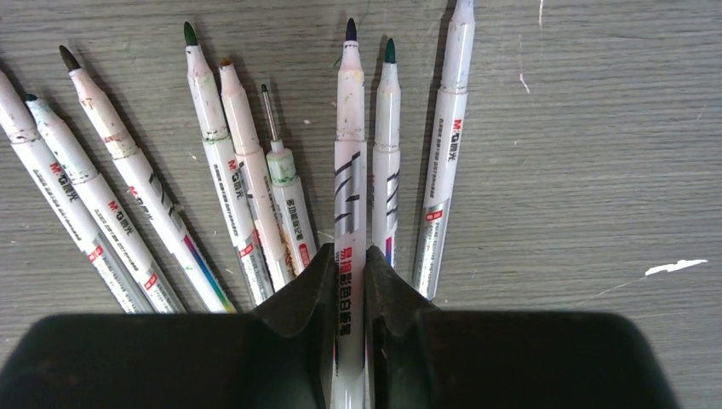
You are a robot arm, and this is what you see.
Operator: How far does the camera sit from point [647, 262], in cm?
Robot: 17.6
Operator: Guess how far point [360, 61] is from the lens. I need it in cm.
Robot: 12.2
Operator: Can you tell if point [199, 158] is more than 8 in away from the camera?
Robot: No.
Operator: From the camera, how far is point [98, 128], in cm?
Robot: 12.2
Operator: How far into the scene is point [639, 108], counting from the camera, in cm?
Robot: 13.5
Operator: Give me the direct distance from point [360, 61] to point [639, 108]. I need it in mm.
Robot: 105
